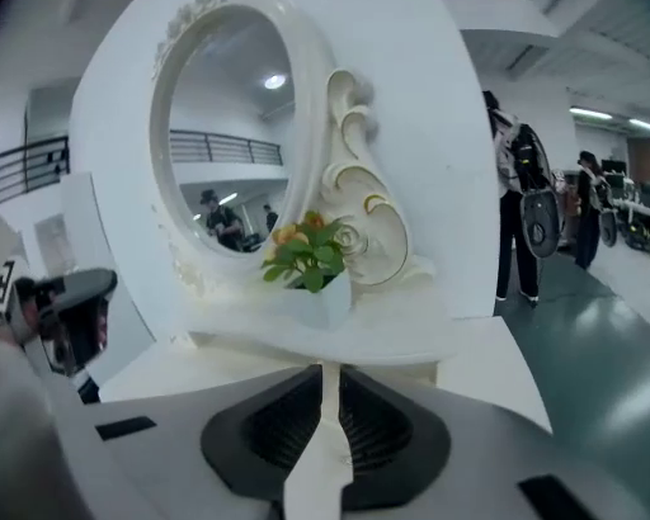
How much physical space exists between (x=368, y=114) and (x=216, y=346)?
55.6 cm

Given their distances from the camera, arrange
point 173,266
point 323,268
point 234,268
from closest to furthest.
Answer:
point 323,268, point 234,268, point 173,266

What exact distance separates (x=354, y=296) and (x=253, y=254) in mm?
225

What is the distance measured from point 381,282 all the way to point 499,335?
0.739 ft

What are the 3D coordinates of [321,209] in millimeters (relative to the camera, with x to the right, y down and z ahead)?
(-5, -76, 283)

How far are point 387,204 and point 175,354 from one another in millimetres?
624

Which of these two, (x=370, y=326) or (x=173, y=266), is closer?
(x=370, y=326)

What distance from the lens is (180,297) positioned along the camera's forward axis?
0.559m

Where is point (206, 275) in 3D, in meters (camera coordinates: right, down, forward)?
(-0.321, 0.041, 0.470)

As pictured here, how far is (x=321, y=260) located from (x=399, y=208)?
0.430 ft

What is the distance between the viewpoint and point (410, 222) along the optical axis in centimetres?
26.3

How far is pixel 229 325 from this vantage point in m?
0.344

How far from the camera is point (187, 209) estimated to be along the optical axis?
45.7cm

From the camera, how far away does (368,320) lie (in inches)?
9.49

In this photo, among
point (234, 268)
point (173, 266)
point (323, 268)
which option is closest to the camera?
point (323, 268)

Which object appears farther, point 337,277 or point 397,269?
point 397,269

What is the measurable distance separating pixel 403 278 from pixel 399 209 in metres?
0.102

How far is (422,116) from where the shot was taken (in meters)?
0.205

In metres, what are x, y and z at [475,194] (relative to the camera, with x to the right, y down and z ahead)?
(0.214, -0.096, 0.221)

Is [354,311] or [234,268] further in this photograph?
[234,268]

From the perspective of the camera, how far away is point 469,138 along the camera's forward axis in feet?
0.648

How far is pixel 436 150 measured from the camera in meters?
0.216

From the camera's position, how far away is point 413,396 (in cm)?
6.2
